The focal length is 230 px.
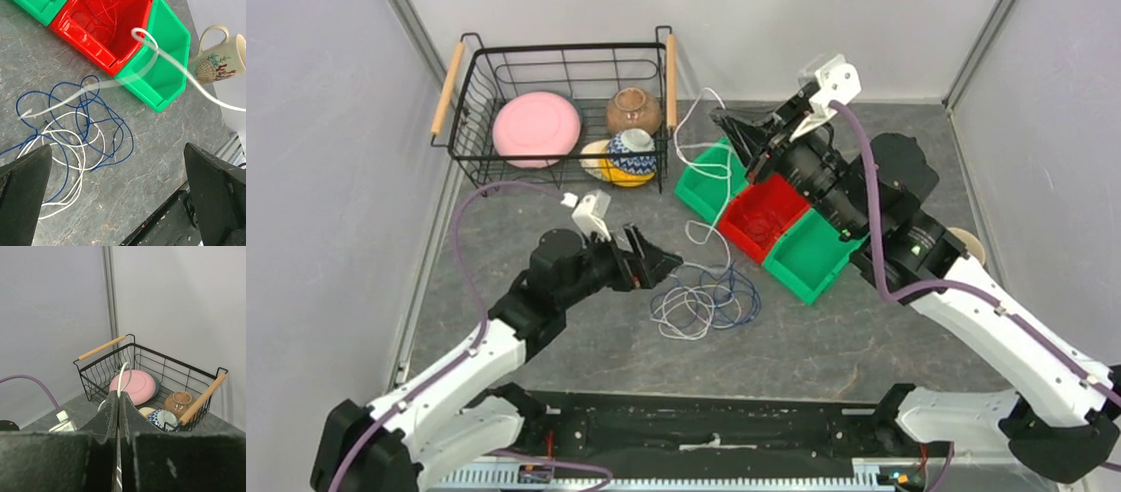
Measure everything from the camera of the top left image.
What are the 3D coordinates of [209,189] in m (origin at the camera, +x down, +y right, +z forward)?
(0.031, 0.040, 0.108)

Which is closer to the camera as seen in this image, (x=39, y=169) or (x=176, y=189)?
(x=39, y=169)

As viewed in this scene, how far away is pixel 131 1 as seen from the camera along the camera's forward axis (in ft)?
1.411

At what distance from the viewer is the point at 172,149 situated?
49.5 centimetres

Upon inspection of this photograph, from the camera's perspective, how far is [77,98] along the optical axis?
0.348m

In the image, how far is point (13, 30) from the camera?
0.969ft

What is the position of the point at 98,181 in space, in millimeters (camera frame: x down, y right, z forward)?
(86, -36, 347)

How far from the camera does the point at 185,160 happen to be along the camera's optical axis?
149mm

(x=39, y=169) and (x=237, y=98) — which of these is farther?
(x=237, y=98)

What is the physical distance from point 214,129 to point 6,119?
55.7cm

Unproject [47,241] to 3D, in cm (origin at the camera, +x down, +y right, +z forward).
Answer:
(14.2, -9.0, 27.7)

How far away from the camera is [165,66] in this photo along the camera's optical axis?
18.73 inches

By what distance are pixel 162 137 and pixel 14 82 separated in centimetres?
30.2

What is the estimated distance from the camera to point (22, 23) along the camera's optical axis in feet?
1.002

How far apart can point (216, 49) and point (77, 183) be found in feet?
1.412

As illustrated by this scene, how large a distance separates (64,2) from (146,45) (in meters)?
0.132

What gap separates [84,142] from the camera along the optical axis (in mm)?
341

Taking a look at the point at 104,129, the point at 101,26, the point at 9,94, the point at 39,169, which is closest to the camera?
the point at 39,169

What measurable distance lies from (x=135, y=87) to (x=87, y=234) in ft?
0.768

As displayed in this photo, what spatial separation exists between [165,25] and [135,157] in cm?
26.7

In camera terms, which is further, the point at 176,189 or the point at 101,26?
the point at 176,189

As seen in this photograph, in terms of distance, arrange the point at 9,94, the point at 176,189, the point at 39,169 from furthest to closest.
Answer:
the point at 176,189, the point at 9,94, the point at 39,169

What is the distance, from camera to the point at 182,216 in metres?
0.468
